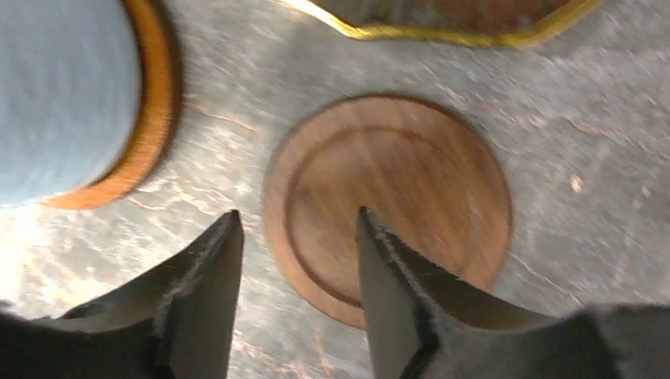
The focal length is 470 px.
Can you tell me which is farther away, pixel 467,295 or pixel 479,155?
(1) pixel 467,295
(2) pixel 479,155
2

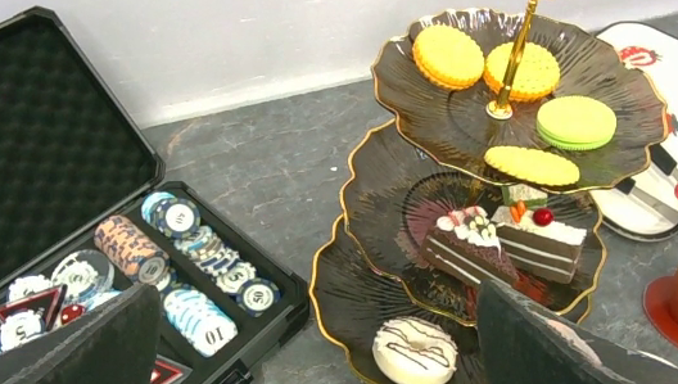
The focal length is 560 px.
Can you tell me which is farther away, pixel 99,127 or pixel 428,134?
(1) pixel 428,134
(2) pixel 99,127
2

